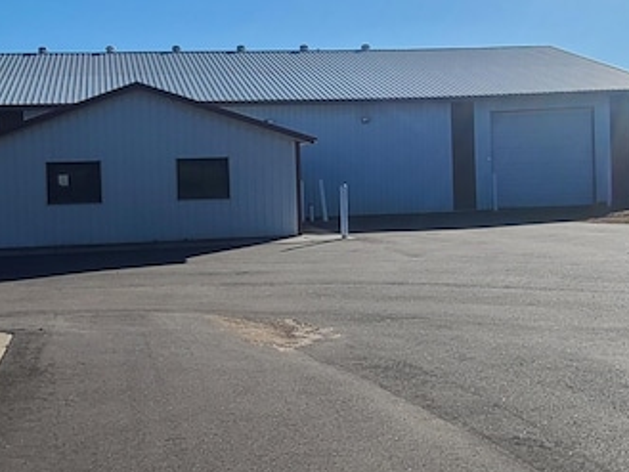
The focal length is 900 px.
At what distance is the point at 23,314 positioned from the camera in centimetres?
1229

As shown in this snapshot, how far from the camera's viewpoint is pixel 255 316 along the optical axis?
38.7 ft

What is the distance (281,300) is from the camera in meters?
13.1

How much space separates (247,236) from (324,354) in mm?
15451

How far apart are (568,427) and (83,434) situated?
11.1 feet

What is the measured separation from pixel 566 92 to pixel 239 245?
54.8 ft

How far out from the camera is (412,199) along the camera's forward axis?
32.5 metres

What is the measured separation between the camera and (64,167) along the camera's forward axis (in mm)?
23180

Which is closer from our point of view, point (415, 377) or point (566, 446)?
point (566, 446)

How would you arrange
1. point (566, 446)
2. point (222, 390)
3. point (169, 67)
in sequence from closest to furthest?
point (566, 446) → point (222, 390) → point (169, 67)

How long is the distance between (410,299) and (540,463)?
7125mm

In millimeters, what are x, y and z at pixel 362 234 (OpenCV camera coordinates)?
(1264, -64, 24683)

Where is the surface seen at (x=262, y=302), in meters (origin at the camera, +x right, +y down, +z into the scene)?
(-0.75, 0.95, 12.97)

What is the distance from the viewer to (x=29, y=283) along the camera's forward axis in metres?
15.9

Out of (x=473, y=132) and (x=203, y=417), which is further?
(x=473, y=132)

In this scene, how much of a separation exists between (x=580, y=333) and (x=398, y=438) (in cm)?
437

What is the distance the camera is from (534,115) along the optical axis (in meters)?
34.1

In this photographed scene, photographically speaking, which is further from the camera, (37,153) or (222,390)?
(37,153)

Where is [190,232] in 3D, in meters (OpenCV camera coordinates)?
(-3.36, -0.10, 24.15)

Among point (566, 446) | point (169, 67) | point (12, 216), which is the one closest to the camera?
point (566, 446)

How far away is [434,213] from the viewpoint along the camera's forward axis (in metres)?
32.2

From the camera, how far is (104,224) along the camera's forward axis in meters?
23.6

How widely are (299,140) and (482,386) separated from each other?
1765 cm
